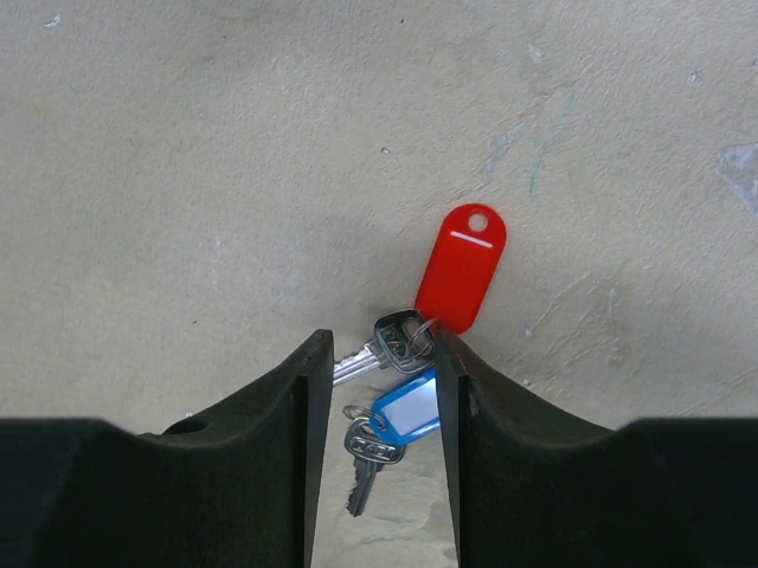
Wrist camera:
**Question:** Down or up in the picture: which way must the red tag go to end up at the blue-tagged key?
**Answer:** down

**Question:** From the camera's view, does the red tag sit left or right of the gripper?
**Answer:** right

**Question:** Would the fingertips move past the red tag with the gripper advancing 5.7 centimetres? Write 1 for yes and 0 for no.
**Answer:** 1

